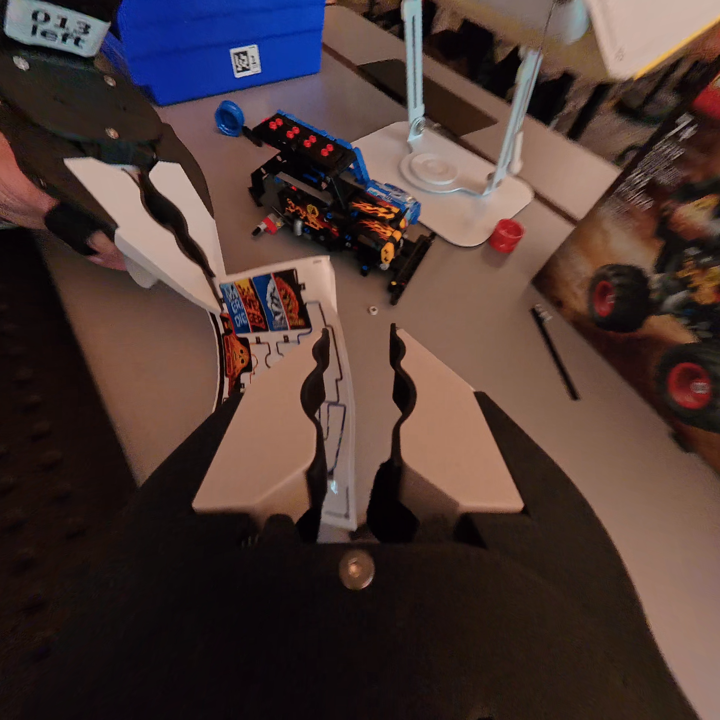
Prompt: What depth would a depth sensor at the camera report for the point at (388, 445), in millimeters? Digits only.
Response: 221

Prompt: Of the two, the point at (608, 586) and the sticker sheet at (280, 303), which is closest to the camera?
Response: point at (608, 586)

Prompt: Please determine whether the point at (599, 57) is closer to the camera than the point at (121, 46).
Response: yes

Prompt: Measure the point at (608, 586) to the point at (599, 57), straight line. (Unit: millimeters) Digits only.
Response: 292

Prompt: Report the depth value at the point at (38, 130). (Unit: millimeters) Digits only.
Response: 154

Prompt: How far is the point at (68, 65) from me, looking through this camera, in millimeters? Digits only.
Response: 170

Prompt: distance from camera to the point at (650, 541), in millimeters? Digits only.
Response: 206

